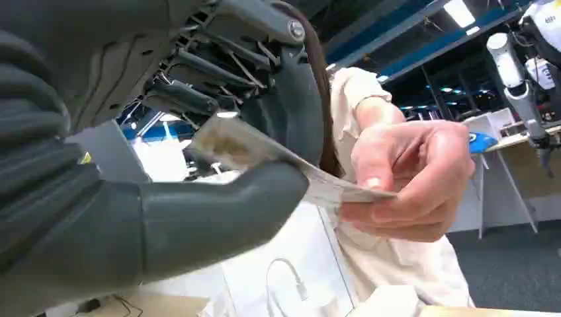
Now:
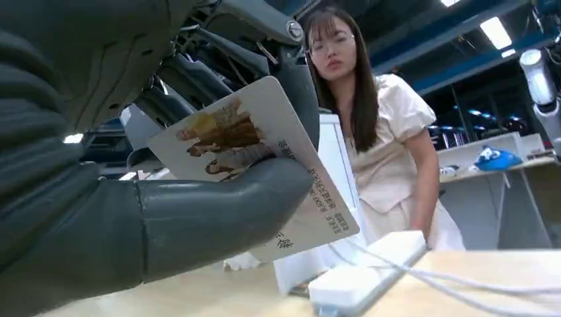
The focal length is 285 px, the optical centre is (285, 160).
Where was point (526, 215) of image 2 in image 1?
[505, 193]
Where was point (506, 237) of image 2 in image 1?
[488, 215]
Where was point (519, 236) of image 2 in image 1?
[501, 214]
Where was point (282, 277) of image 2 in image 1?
out of view
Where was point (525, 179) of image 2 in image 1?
[502, 159]
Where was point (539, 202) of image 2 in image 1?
[516, 179]
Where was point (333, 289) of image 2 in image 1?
out of view
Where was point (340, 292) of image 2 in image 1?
out of view
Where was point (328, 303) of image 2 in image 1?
out of view
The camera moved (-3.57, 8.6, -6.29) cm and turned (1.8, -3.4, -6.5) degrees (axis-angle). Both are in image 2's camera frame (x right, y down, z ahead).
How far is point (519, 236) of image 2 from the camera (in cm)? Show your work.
Same point in image 1: (501, 214)
Lens distortion: small
Without the rotation = (501, 214) rotated by (-1.8, 3.4, 6.5) degrees = (522, 253)
Disparity in y = 253 - 236 = 17 px
Pixels from centre = 253 - 160 = 93 px
Depth = (focal length * move down - pixels from centre * move ahead) / disparity = (285 * 8.6 - 93 * (-6.29)) / 17 = (2451 - (-584.97)) / 17 = 3035.97 / 17 = 178.6 cm
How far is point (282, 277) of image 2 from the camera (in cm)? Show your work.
Same point in image 1: out of view, so can't triangulate
Depth ~ 34.8 cm
